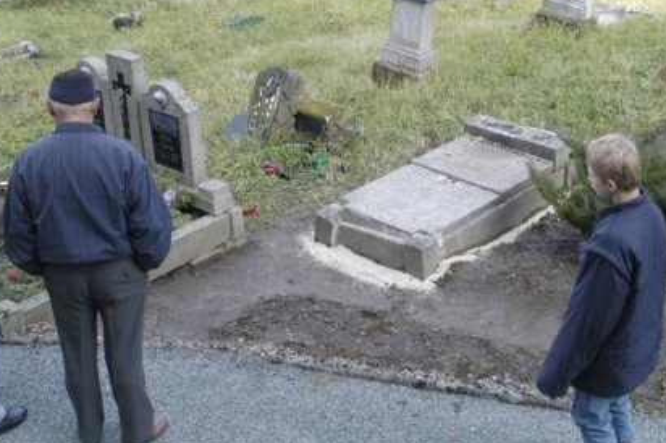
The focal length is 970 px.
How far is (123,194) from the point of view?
397 cm

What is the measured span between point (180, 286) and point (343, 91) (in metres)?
4.28

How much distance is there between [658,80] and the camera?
10.5 meters

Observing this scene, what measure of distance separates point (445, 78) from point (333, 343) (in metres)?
5.39

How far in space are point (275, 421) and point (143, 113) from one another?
354 centimetres

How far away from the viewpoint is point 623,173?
3.64 m

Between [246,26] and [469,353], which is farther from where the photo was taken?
[246,26]

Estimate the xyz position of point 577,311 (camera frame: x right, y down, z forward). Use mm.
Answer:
(936, 342, 3719)

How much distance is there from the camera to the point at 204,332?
19.6 ft

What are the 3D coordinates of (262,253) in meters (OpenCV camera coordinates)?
(-0.51, 0.23, 7.10)

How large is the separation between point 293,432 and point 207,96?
628 centimetres

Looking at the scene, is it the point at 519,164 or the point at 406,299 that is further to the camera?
the point at 519,164

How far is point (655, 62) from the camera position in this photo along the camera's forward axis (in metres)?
11.1

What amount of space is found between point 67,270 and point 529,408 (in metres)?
2.36

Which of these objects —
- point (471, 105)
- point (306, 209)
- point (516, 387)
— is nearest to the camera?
point (516, 387)

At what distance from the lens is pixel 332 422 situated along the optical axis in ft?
15.6

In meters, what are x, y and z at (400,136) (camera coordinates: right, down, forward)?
(0.62, -0.78, 8.95)

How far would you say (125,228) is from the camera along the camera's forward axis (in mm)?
4014

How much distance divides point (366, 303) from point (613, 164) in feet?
9.56

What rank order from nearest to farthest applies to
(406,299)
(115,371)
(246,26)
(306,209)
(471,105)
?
(115,371)
(406,299)
(306,209)
(471,105)
(246,26)

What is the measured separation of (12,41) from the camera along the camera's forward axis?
13306 millimetres

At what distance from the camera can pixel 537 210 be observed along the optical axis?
25.1 feet

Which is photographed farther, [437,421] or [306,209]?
[306,209]
